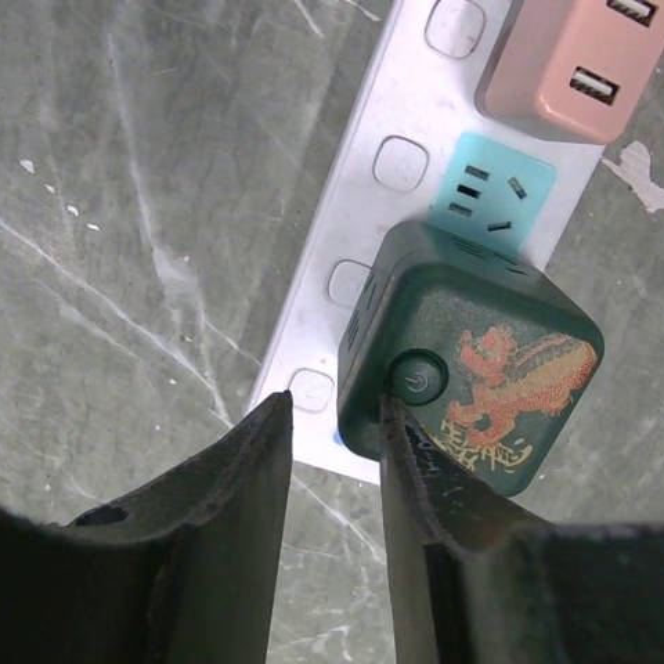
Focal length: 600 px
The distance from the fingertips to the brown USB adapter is 10.1 centimetres.
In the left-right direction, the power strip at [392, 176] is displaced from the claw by 1.6 centimetres right.
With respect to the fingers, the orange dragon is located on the right.
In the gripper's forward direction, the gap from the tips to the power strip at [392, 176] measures 7.6 centimetres.
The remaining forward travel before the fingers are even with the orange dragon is 0.6 centimetres.
